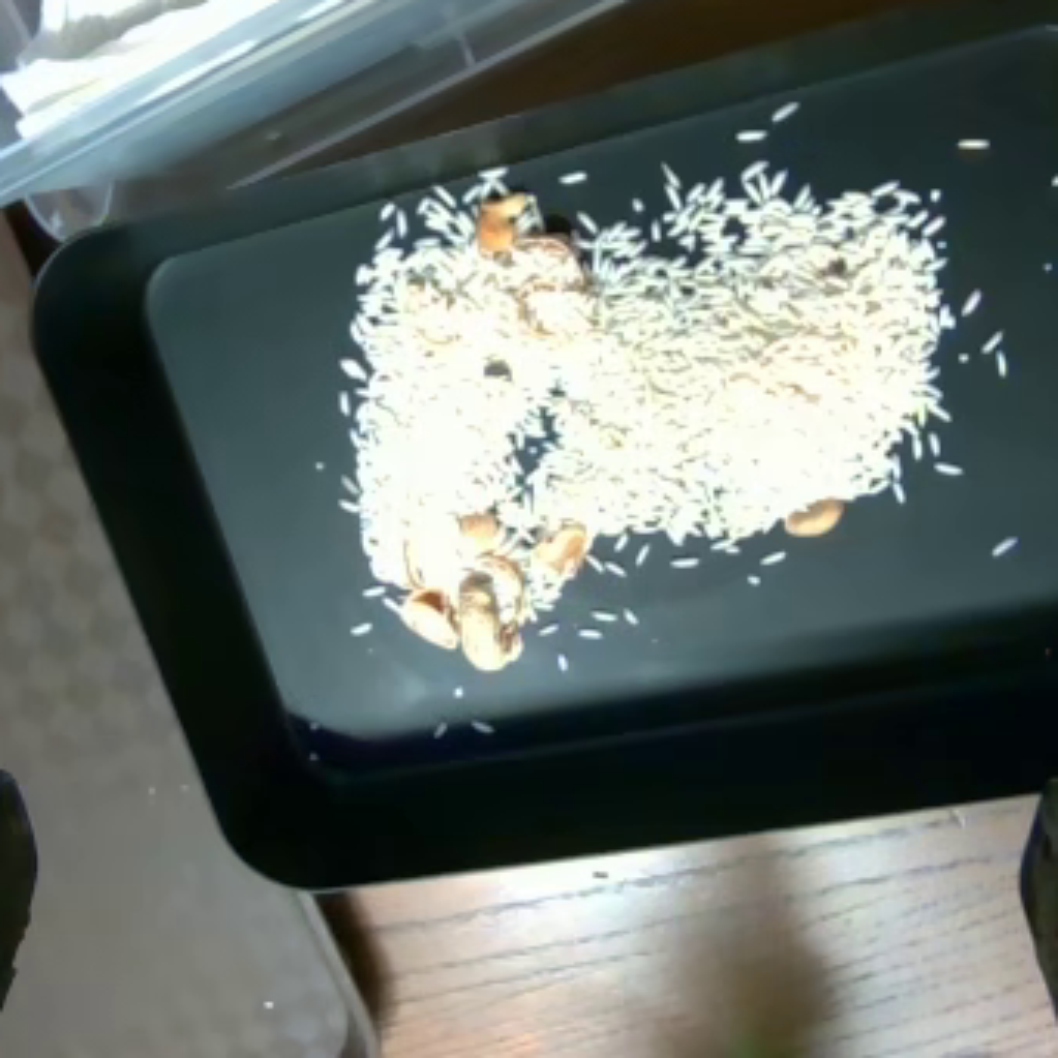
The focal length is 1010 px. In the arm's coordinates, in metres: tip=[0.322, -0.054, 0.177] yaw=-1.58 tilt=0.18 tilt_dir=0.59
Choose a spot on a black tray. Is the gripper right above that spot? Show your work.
Black tray: pixel (929, 671)
Going straight down, the gripper lands at: (588, 435)
Error right in the image ≈ 0.099 m
Error up in the image ≈ -0.067 m
Image right, in the arm's axes = (cos(yaw), sin(yaw)) = (cos(-1.58), sin(-1.58)) = (-0.009, -1.000)
Image up, in the arm's axes = (-sin(yaw), cos(yaw)) = (1.000, -0.009)
Move = error right × image right + error up × image up = 0.099 × (-0.009, -1.000) + (-0.067) × (1.000, -0.009) = (-0.068, -0.098) m
Target = tip + move = (0.322, -0.054) + (-0.068, -0.098) = (0.254, -0.152) m
Distance to move = √((-0.068)² + (-0.098)²) = 0.119 m
Lined up (within 0.02 m)? 0.119 ≥ 0.02, so no
